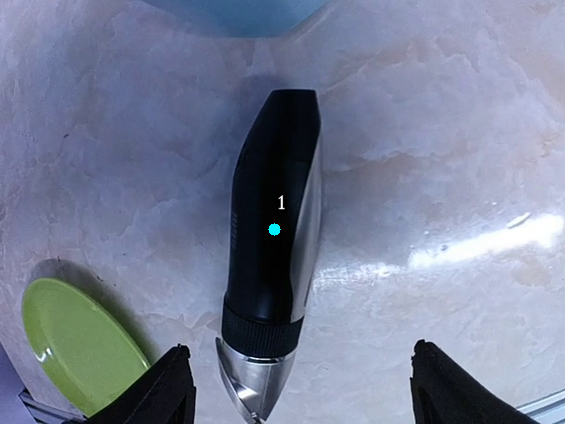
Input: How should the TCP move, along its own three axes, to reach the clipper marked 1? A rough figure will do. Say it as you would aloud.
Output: Left one centimetre / up two centimetres / forward five centimetres
